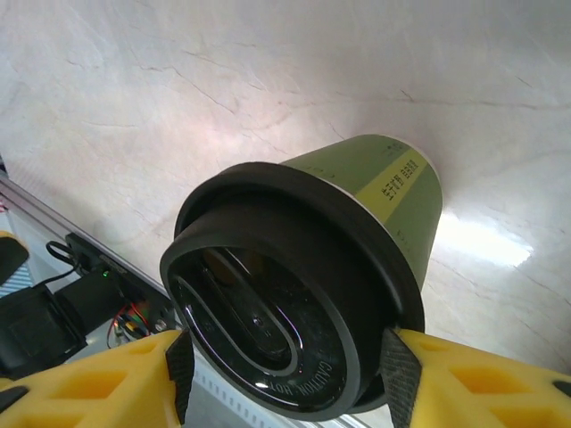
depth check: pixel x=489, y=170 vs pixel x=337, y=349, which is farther Pixel x=489, y=170
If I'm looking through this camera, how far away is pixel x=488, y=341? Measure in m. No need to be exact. 0.20 meters
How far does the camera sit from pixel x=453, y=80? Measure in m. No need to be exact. 0.15 meters
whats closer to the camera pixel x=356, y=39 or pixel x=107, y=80 Pixel x=356, y=39
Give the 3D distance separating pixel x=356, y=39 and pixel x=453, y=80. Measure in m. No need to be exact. 0.05 meters
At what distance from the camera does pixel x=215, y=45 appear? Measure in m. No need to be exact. 0.22 meters
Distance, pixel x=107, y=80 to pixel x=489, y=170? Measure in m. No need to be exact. 0.29 meters
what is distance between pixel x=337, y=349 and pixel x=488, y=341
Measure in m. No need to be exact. 0.15 meters
